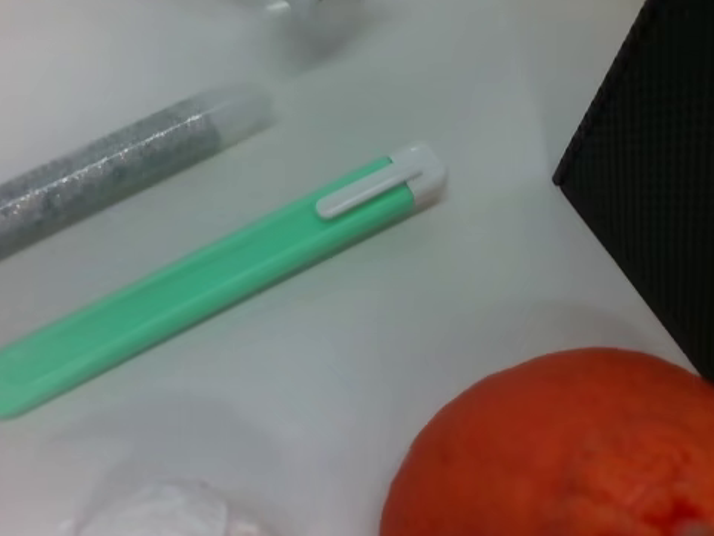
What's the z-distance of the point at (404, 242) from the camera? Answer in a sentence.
The range from the camera to the point at (404, 242) is 23.9 cm.

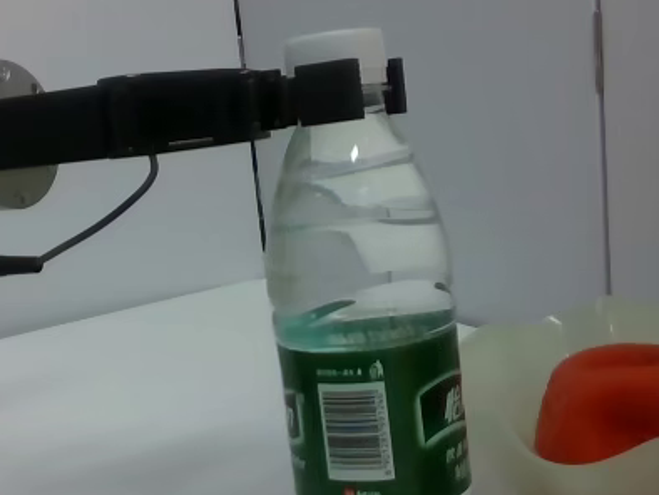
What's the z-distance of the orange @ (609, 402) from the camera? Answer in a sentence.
The range from the camera to the orange @ (609, 402) is 43.0 cm.

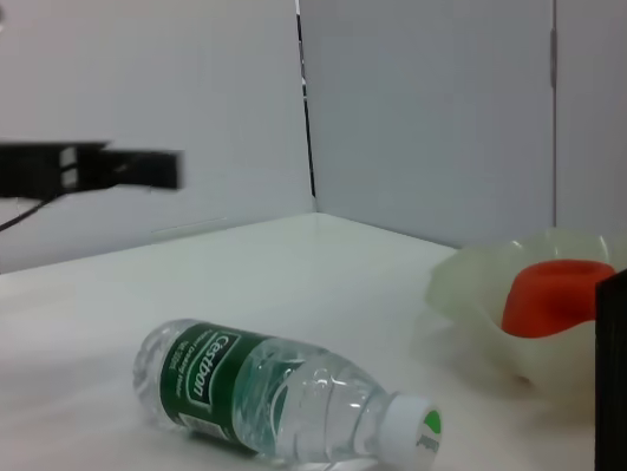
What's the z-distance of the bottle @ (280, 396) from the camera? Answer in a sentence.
The range from the camera to the bottle @ (280, 396) is 35.3 cm.

